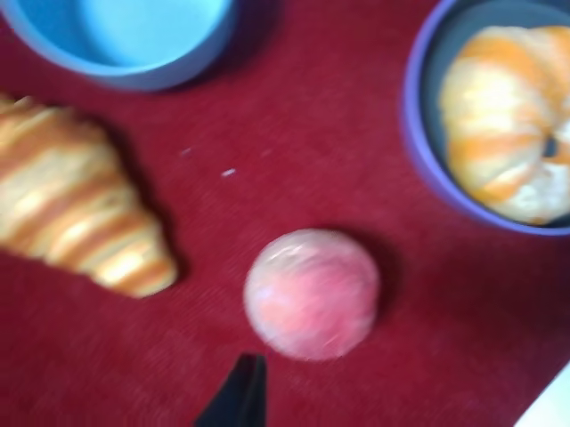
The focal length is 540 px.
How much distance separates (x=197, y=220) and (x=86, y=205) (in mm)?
61

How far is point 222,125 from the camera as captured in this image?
0.30 m

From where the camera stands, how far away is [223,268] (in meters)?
0.30

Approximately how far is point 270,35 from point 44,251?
16.6 cm

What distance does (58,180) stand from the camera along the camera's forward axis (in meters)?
0.26

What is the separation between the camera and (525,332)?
293 millimetres

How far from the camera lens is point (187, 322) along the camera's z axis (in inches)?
11.90

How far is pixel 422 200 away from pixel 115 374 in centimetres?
19.5

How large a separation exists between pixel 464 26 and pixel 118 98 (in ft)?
0.63

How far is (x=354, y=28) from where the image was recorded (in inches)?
11.97

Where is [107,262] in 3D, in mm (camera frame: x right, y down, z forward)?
(-89, 21, 262)

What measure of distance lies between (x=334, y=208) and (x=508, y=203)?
0.09 metres

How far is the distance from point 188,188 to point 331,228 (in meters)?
0.08

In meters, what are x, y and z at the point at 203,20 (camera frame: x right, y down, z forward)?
(-0.048, -0.108, 0.296)

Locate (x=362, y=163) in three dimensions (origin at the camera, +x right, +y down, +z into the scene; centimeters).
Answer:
(4.0, -3.1, 30.0)

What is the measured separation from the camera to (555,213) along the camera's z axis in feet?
0.86

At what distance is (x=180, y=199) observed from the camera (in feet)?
0.98

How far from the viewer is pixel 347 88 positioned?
30.4 cm
